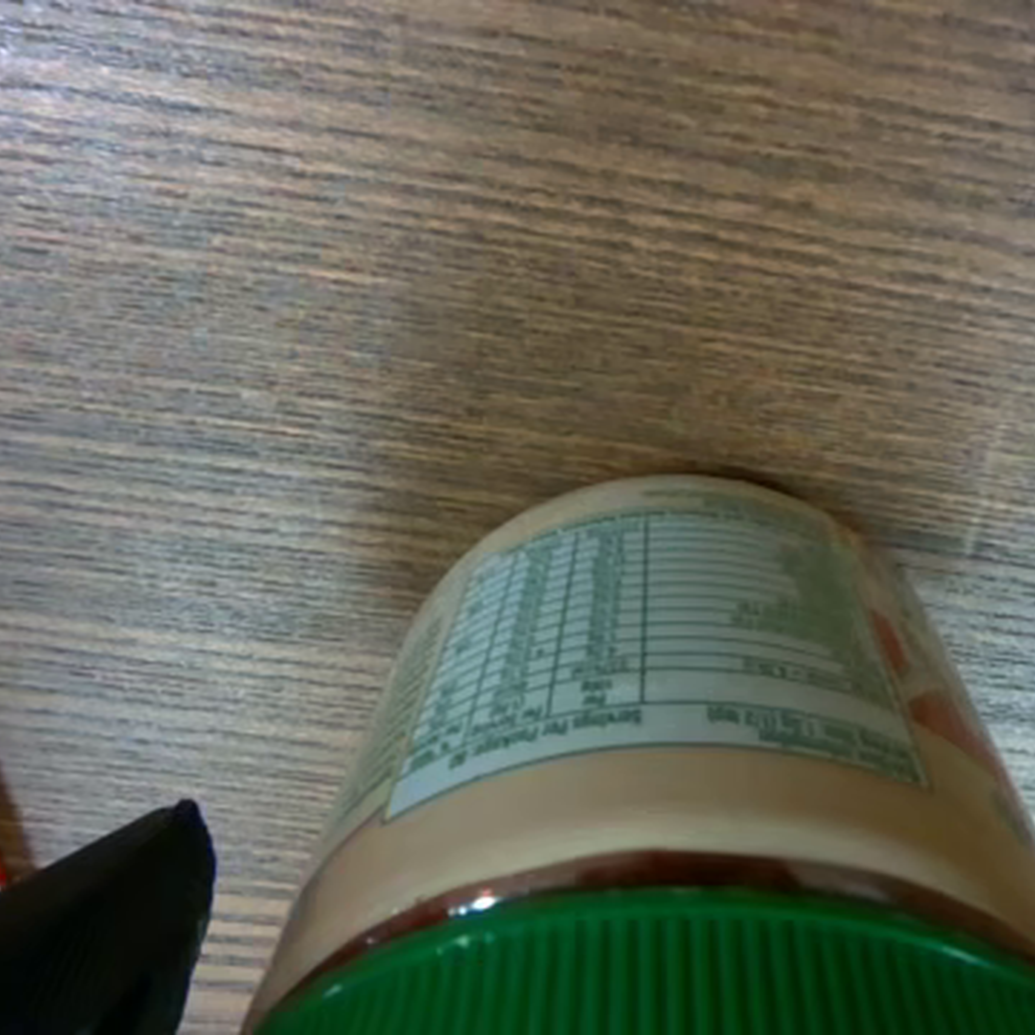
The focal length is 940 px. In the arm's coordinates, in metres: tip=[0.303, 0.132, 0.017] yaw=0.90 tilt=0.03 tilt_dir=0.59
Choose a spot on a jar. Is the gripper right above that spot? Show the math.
Jar: pixel (682, 832)
Where the gripper would land: (652, 689)
Error right in the picture ~ 0.001 m
Error up in the picture ~ 0.028 m, after correcting for the viewing angle (in raw pixels, the point is below the landing spot)
Picture right, in the arm's axes = (cos(yaw), sin(yaw)) = (cos(0.90), sin(0.90)) = (0.622, 0.783)
Picture up, in the arm's axes = (-sin(yaw), cos(yaw)) = (-0.783, 0.622)
Move = error right * picture right + error up * picture up = 0.001 * (0.622, 0.783) + 0.028 * (-0.783, 0.622) = (-0.021, 0.018) m
New position = tip + move = (0.303, 0.132) + (-0.021, 0.018) = (0.282, 0.150) m
Distance to move = sqrt((-0.021)**2 + 0.018**2) = 0.028 m
Lined up (within 0.02 m)? 0.028 >= 0.02, so no
